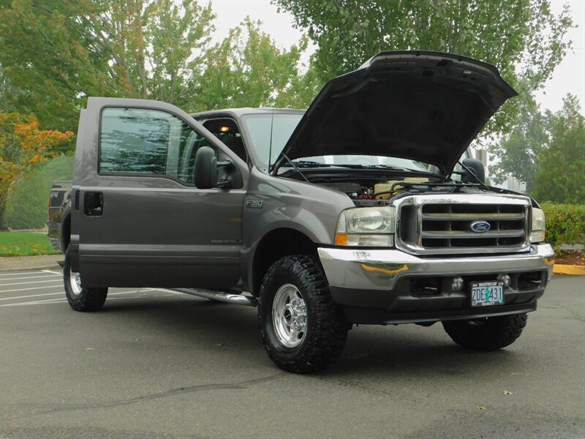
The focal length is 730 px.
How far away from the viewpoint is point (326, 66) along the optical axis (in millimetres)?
22047

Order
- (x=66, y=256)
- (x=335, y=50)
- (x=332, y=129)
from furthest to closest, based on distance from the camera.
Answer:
(x=335, y=50), (x=66, y=256), (x=332, y=129)

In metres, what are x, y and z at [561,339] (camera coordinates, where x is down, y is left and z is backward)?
(1.10, -2.47, -6.71)

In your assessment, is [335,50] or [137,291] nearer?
[137,291]

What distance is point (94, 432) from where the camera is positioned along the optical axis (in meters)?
4.04

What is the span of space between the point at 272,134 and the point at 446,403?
292 cm

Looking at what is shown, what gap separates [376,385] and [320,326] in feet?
1.84

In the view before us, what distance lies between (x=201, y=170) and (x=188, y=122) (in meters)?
0.68

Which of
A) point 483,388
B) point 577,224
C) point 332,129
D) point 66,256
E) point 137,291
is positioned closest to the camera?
point 483,388

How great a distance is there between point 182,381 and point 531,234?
9.52ft

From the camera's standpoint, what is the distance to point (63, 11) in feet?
72.1

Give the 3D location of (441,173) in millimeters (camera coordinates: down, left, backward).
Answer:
(-435, -1393, -6844)

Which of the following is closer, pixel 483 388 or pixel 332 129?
pixel 483 388

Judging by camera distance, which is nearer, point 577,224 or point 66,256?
point 66,256

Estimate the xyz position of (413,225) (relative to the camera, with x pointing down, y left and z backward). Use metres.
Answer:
(0.04, -0.83, -5.02)

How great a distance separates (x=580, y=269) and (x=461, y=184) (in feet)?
24.2

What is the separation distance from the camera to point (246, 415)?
4.34m

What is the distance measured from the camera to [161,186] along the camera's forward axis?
248 inches

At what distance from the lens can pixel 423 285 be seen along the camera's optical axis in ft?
16.5

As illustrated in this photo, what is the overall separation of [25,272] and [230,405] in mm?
10333

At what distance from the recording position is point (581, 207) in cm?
1341

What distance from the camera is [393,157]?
6668 millimetres

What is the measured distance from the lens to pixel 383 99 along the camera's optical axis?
589 centimetres
